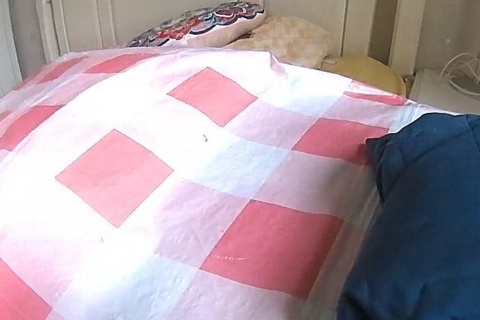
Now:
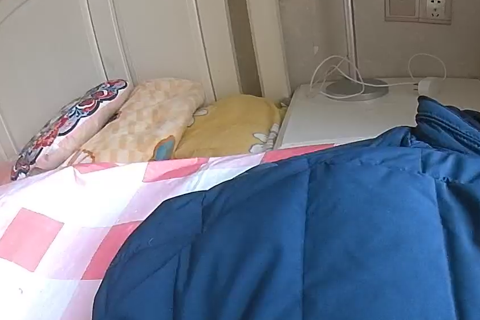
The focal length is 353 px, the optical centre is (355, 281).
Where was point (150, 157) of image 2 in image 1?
hidden
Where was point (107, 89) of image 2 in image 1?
[246, 8]
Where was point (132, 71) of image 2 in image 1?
[266, 2]
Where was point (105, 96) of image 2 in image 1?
[243, 13]
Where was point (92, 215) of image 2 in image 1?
[290, 102]
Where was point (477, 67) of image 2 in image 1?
out of view
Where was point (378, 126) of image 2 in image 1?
out of view
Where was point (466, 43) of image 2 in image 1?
out of view
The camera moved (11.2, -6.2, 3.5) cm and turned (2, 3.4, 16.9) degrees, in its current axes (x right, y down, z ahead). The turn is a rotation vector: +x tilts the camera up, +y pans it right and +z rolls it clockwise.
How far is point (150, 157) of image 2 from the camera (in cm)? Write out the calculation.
Match in image 1: hidden, so can't triangulate
Depth ≈ 56.8 cm
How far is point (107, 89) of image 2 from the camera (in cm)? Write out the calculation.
Match in image 1: (246, 8)
Lens distortion: too large to triangulate
Depth ≈ 56.7 cm
